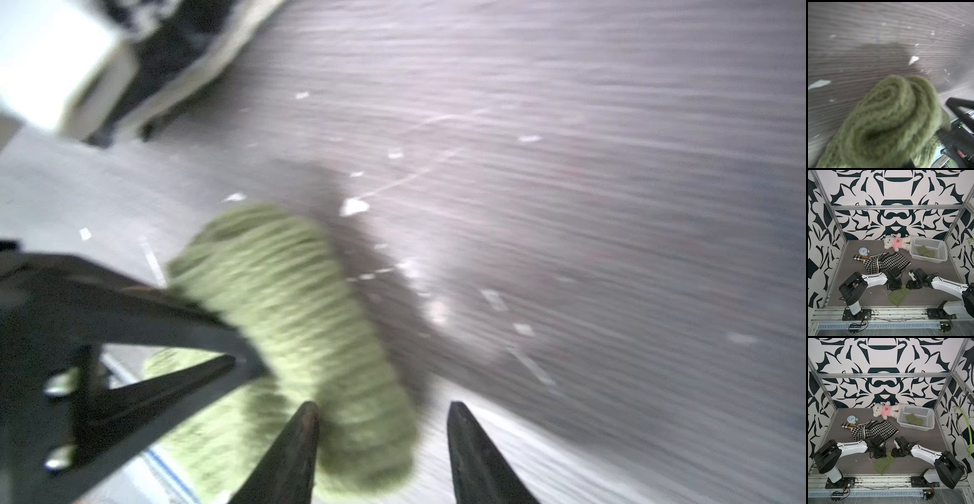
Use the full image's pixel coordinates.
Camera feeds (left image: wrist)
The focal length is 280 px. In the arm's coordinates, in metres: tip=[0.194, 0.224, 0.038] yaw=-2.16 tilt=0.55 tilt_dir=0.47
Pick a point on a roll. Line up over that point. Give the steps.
Roll: pixel (296, 313)
Spot straight below the gripper: (426, 367)
Gap right in the image: about -0.036 m
Gap up in the image: about 0.029 m
Image right, in the arm's axes = (cos(yaw), sin(yaw)) = (cos(-2.16), sin(-2.16)) = (-0.556, -0.831)
Image up, in the arm's axes = (-sin(yaw), cos(yaw)) = (0.831, -0.556)
Move = gap right * image right + gap up * image up = -0.036 * (-0.556, -0.831) + 0.029 * (0.831, -0.556) = (0.044, 0.014) m
Goal = tip + move = (0.194, 0.224) + (0.044, 0.014) = (0.238, 0.238) m
Length of the move = sqrt(0.044^2 + 0.014^2) = 0.046 m
Lined up before the move (within 0.02 m)? 0.046 >= 0.02, so no
